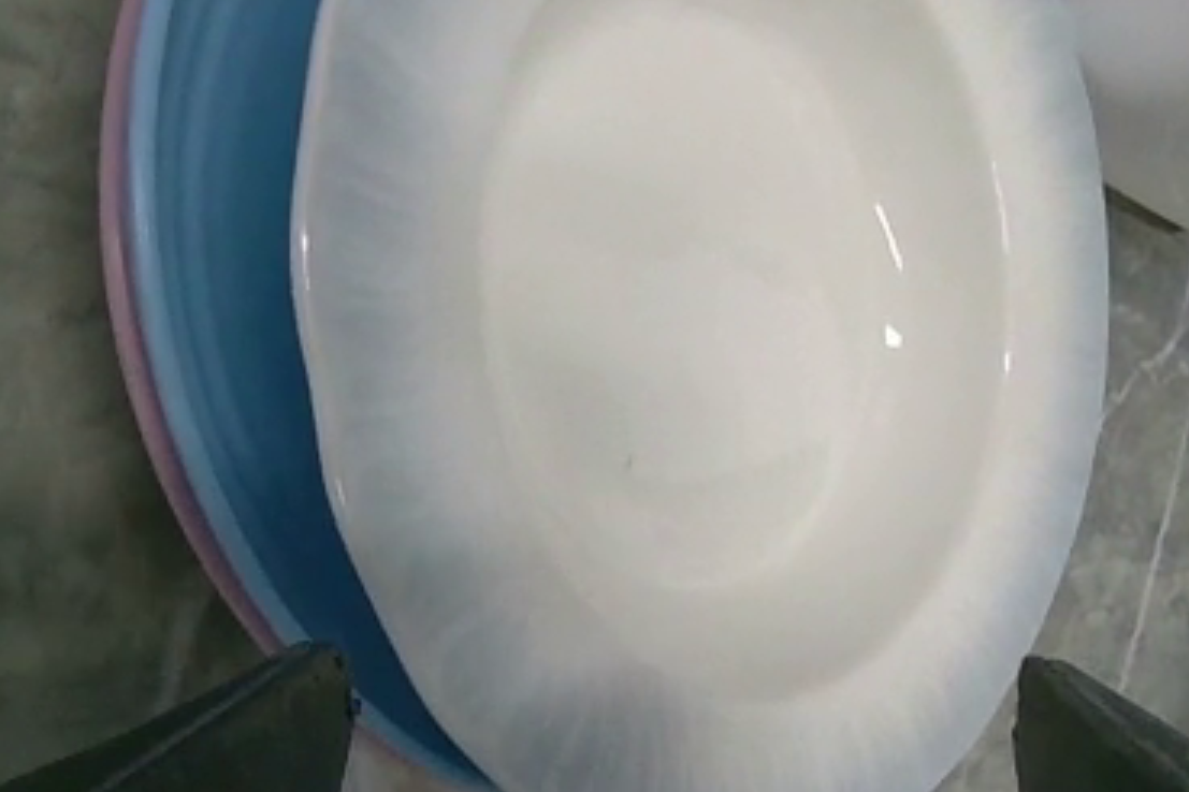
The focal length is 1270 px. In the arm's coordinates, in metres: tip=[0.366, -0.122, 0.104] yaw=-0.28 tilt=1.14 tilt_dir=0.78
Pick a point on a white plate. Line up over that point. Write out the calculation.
White plate: pixel (704, 230)
Where the gripper would land: (482, 660)
Gap right in the image ≈ 0.069 m
Gap up in the image ≈ 0.080 m
Image right, in the arm's axes = (cos(yaw), sin(yaw)) = (cos(-0.28), sin(-0.28)) = (0.961, -0.276)
Image up, in the arm's axes = (-sin(yaw), cos(yaw)) = (0.276, 0.961)
Move = gap right × image right + gap up × image up = 0.069 × (0.961, -0.276) + 0.080 × (0.276, 0.961) = (0.088, 0.058) m
Target = tip + move = (0.366, -0.122) + (0.088, 0.058) = (0.454, -0.064) m
Length of the move = √(0.088² + 0.058²) = 0.105 m
Lined up before the move (within 0.02 m)? 0.105 ≥ 0.02, so no
